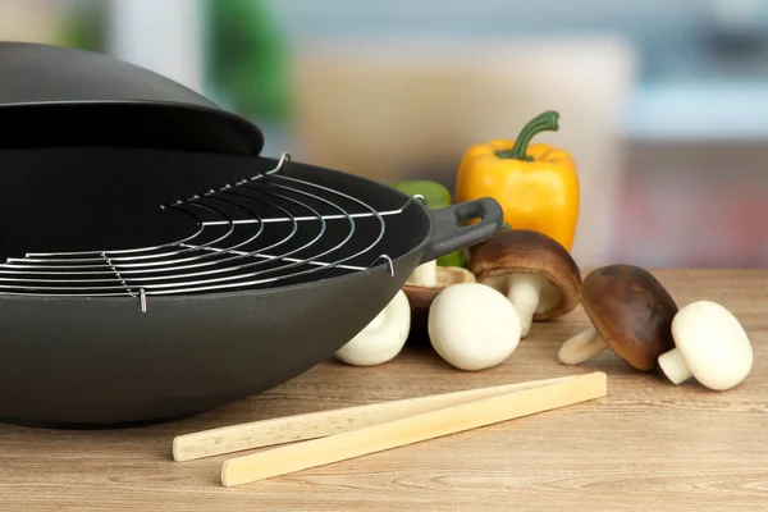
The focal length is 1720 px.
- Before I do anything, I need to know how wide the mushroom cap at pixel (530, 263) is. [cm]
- 6.0 centimeters or so.
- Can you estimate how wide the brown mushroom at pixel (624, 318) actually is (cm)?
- I'd say 5.9 centimeters.
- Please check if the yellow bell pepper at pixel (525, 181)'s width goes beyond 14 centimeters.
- No
